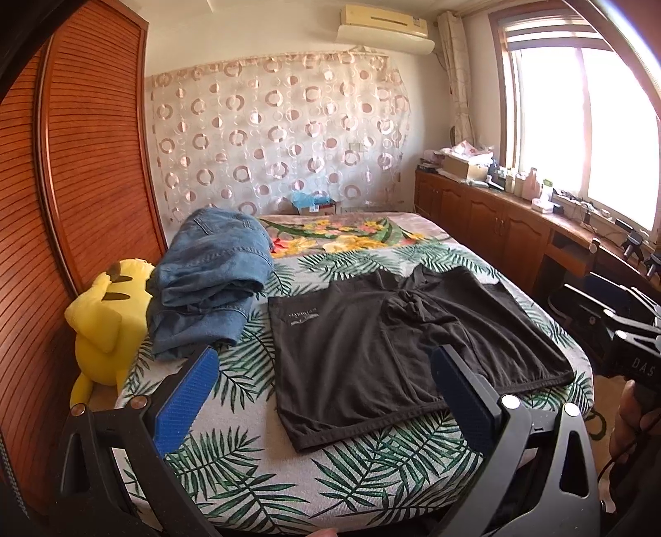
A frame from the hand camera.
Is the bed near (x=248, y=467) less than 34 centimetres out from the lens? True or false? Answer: true
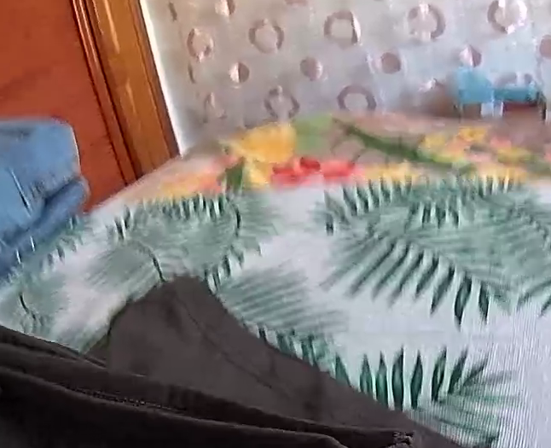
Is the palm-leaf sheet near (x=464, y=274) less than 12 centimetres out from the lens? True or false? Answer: false
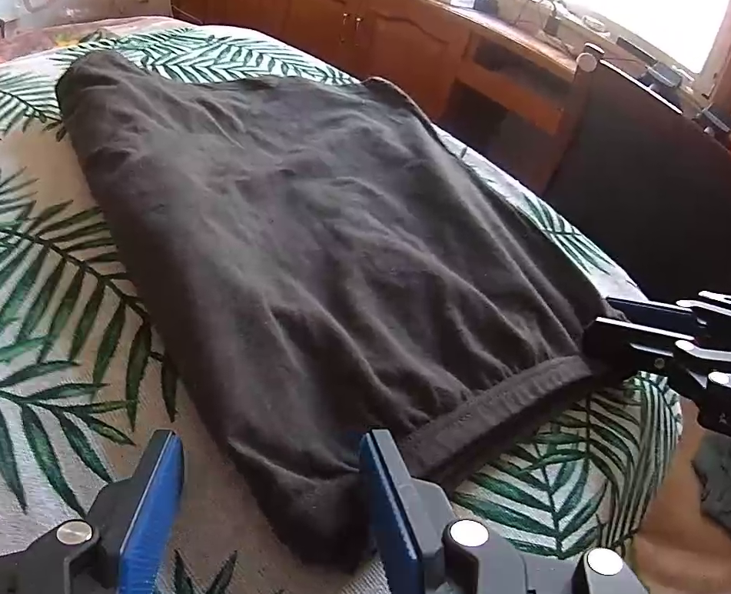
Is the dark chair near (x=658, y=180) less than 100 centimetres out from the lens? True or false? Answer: true
